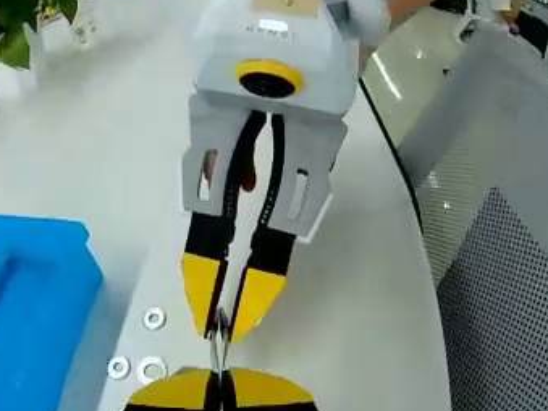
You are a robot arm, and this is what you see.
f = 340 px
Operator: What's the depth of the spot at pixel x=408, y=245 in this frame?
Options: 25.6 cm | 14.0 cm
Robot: 25.6 cm
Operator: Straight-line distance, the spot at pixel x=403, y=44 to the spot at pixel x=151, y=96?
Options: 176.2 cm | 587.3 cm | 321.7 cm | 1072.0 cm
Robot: 321.7 cm
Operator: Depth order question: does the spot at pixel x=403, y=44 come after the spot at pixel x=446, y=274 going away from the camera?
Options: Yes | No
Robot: Yes
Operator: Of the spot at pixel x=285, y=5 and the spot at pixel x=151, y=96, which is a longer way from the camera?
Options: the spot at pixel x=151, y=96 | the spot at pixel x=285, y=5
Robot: the spot at pixel x=151, y=96
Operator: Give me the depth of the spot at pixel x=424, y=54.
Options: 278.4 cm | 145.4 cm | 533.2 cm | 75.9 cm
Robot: 278.4 cm
